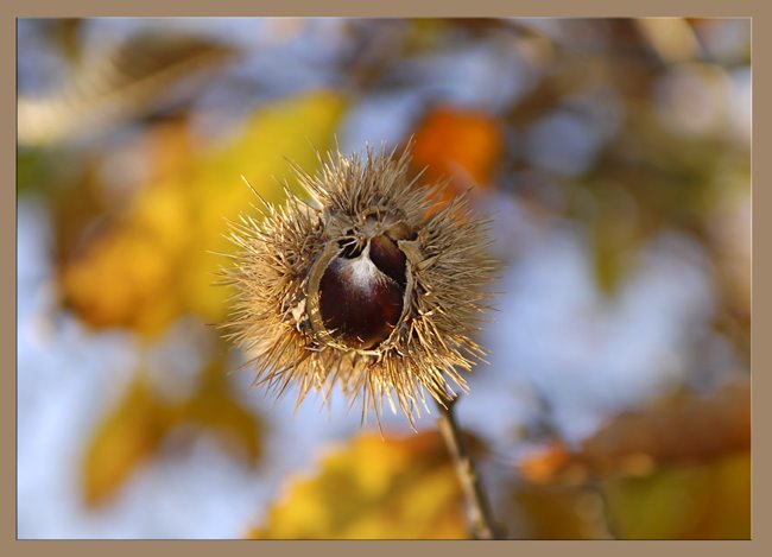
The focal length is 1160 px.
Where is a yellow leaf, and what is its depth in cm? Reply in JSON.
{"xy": [191, 222], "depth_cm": 40.5}
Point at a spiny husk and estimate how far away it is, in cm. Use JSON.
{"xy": [426, 305], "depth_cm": 27.3}
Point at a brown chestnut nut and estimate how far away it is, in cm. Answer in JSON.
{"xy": [364, 293], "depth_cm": 27.3}
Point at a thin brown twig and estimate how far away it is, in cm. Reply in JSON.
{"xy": [468, 476], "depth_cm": 29.1}
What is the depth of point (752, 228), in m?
0.38
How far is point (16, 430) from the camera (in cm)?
37.2
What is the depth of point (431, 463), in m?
0.37
